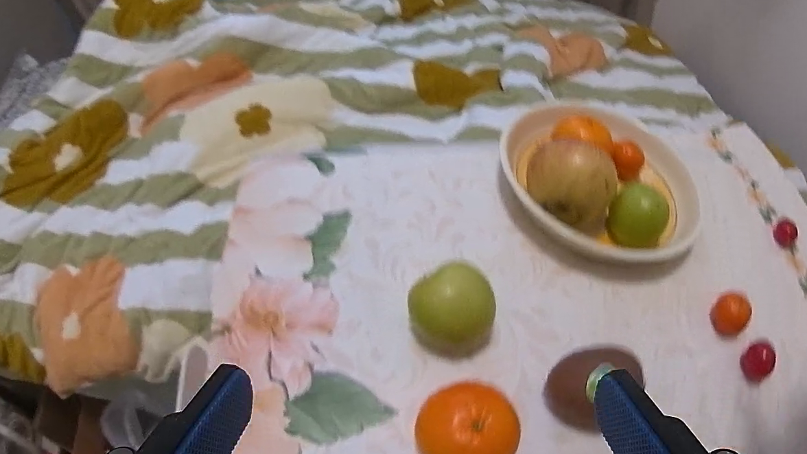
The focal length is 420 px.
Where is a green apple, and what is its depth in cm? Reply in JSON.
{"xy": [453, 305], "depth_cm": 25.0}
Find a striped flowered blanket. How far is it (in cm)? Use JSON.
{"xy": [68, 256], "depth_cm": 52.1}
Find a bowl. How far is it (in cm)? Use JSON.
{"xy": [666, 169], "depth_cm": 37.9}
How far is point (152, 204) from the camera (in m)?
0.597
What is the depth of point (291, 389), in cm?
25.7
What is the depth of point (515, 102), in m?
0.665
